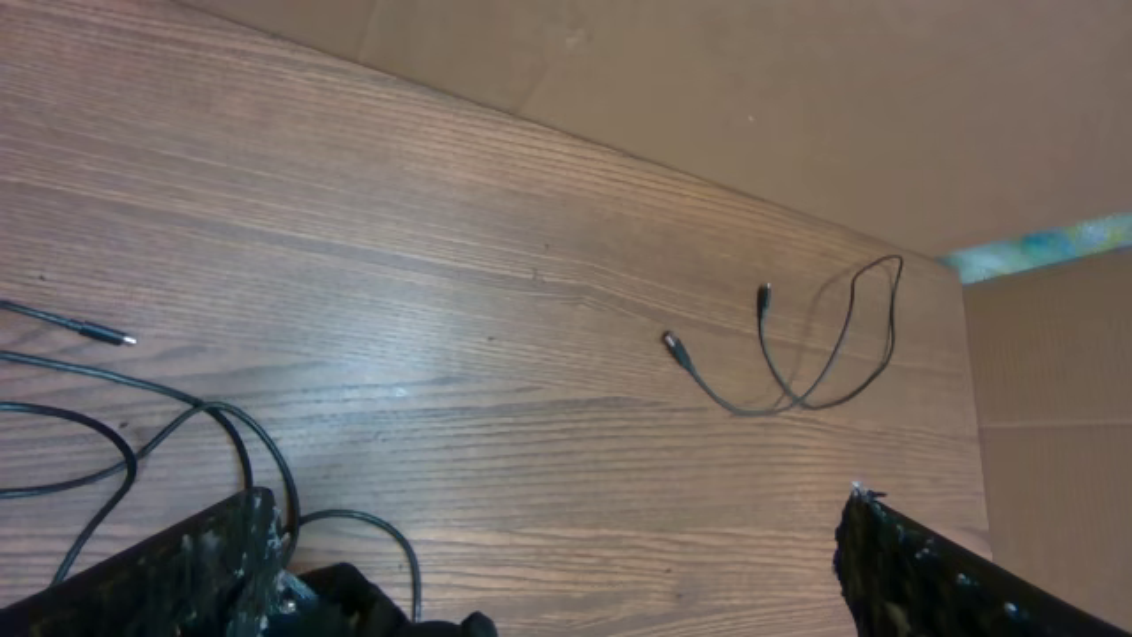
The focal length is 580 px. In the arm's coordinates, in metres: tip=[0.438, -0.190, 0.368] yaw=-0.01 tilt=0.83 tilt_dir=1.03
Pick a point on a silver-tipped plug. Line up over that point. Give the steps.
Silver-tipped plug: pixel (115, 333)
Spot straight below the gripper: (310, 469)
Error right in the image: about -0.128 m
Error up in the image: about 0.087 m
Image right, in the arm's axes = (cos(yaw), sin(yaw)) = (cos(-0.01), sin(-0.01)) = (1.000, -0.010)
Image up, in the arm's axes = (-sin(yaw), cos(yaw)) = (0.010, 1.000)
Move = error right * image right + error up * image up = -0.128 * (1.000, -0.010) + 0.087 * (0.010, 1.000) = (-0.127, 0.088) m
Target = tip + move = (0.438, -0.190) + (-0.127, 0.088) = (0.311, -0.102) m
Distance to move = sqrt((-0.127)^2 + 0.088^2) = 0.155 m
Already lined up (within 0.02 m)? 0.155 >= 0.02, so no
